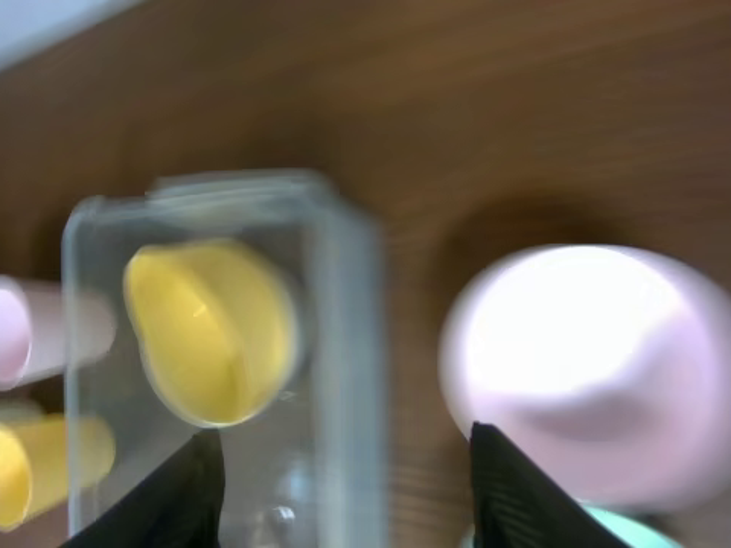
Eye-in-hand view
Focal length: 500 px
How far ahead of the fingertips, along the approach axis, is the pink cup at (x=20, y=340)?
About 26.4 cm.
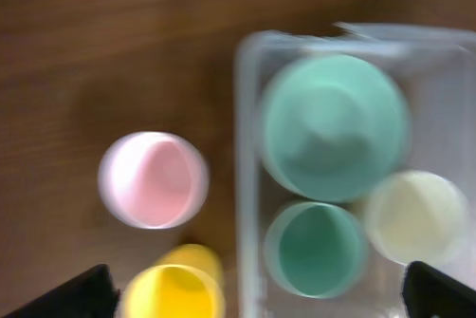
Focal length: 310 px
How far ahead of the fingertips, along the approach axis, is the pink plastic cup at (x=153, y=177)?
About 17.9 cm.
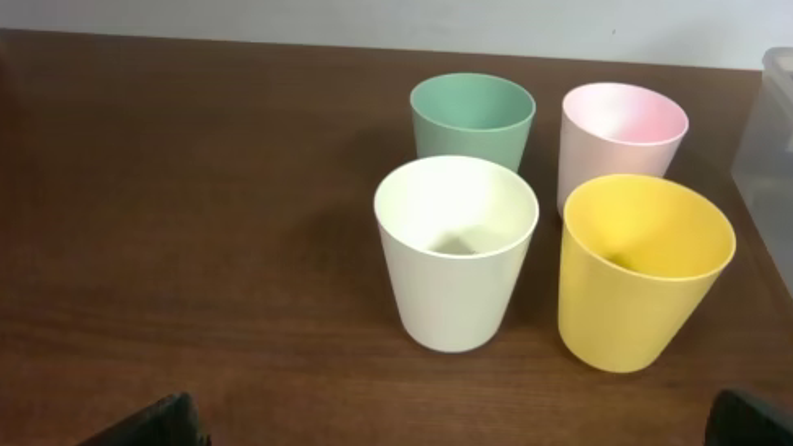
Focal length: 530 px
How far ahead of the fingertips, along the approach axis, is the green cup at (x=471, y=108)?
About 29.7 cm.
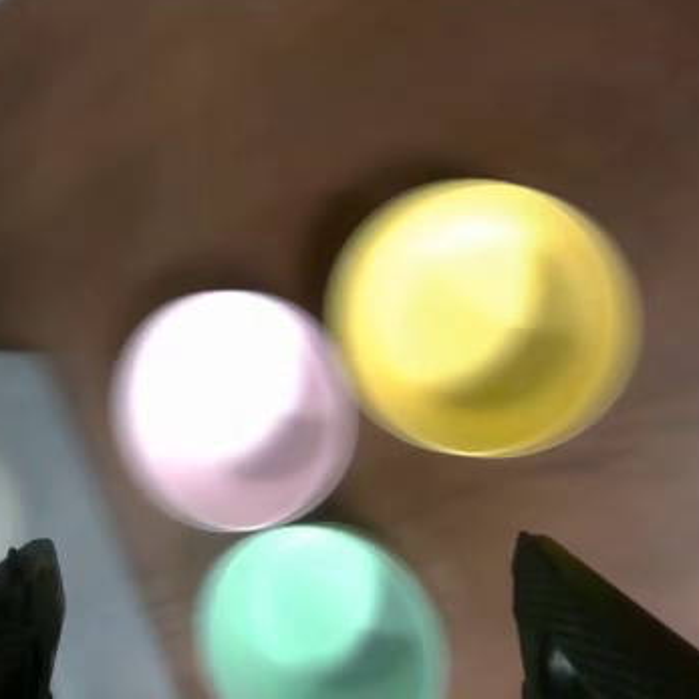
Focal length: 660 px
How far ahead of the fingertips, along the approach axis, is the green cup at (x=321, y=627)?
About 18.8 cm.
